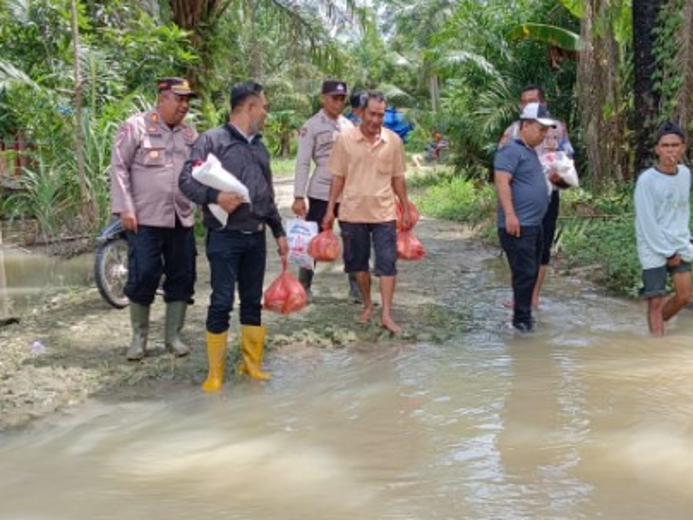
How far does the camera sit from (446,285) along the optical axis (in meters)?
9.03

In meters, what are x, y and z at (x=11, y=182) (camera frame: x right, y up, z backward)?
(-5.13, 1.18, -14.24)

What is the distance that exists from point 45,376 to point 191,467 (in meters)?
1.74

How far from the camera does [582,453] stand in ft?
14.4

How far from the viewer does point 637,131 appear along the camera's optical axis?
9.75 meters

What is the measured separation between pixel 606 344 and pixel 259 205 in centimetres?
269

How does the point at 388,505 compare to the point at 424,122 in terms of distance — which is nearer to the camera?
the point at 388,505

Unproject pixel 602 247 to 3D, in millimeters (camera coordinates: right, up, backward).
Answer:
(2598, 121, -9375)

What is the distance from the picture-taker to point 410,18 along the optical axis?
48144mm

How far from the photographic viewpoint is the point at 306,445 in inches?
183

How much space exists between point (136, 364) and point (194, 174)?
142 centimetres

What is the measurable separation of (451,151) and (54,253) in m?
9.83

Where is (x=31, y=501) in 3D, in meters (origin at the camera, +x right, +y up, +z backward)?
(-1.35, -1.04, -3.99)

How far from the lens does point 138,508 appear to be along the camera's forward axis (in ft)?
12.8

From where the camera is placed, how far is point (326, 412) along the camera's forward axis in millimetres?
5156

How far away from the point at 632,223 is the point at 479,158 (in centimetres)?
840

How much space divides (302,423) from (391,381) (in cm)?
92

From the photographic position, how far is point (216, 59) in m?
18.7

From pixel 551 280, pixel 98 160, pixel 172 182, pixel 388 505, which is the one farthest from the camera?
pixel 98 160

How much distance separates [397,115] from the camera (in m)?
36.1

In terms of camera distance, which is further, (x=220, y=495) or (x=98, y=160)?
(x=98, y=160)

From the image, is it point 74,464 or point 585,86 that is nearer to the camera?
point 74,464

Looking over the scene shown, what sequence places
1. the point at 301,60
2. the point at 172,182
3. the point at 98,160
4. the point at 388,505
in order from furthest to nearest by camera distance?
1. the point at 301,60
2. the point at 98,160
3. the point at 172,182
4. the point at 388,505
